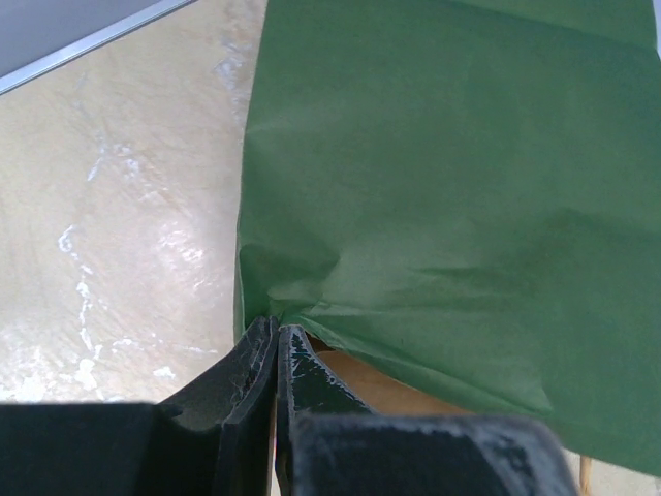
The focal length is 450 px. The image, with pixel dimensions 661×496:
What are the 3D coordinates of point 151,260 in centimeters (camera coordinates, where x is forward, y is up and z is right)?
(28.8, -0.9, -12.0)

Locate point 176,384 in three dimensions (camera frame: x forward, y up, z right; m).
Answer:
(0.281, -0.089, -0.100)

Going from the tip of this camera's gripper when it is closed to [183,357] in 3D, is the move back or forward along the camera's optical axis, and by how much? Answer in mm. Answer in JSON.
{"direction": "forward", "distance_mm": 137}

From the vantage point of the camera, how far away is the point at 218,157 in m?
0.308

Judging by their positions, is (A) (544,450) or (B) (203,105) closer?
(A) (544,450)

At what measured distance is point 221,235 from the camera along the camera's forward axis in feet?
0.986

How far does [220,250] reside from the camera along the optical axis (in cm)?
29.9

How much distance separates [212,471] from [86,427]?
2.2cm

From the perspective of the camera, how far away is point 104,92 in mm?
298

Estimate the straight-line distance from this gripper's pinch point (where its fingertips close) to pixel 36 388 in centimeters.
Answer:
21.3

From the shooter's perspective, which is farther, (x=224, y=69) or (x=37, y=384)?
(x=224, y=69)

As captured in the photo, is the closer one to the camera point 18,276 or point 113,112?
point 18,276

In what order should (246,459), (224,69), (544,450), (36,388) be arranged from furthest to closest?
(224,69) > (36,388) > (246,459) > (544,450)

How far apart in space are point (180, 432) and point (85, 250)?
0.283 m

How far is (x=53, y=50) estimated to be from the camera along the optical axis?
30.9 cm

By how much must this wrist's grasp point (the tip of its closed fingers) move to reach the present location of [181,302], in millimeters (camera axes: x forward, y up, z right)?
(142, -11, -82)

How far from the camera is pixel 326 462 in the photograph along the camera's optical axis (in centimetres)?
3.1

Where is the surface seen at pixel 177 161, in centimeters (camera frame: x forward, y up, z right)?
(30.1, 6.0, -10.6)

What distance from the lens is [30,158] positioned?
28.2 centimetres

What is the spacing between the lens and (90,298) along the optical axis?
10.92 inches

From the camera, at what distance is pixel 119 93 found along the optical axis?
0.300 meters

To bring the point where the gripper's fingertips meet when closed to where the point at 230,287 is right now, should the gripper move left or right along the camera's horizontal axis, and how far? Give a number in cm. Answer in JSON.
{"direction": "left", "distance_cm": 5.1}

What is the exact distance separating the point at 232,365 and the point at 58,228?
24.4 centimetres

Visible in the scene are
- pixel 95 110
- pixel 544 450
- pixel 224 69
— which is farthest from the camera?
pixel 224 69

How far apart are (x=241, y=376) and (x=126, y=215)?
0.236 m

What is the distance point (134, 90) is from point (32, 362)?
0.193 metres

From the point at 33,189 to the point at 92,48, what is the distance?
0.358ft
